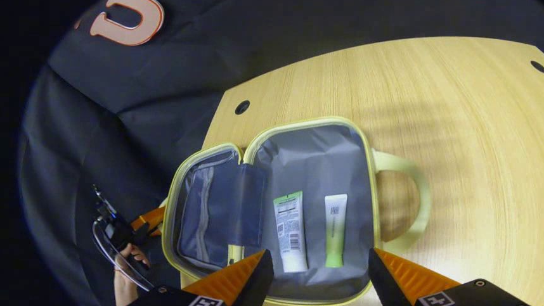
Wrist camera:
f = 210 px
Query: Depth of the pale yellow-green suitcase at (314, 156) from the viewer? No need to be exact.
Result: 35 cm
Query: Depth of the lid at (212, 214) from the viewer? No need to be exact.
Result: 40 cm
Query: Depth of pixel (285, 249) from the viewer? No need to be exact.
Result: 27 cm
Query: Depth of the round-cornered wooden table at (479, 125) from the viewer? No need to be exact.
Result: 20 cm
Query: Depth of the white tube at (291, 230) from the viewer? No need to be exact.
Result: 28 cm
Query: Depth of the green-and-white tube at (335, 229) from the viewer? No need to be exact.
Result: 26 cm
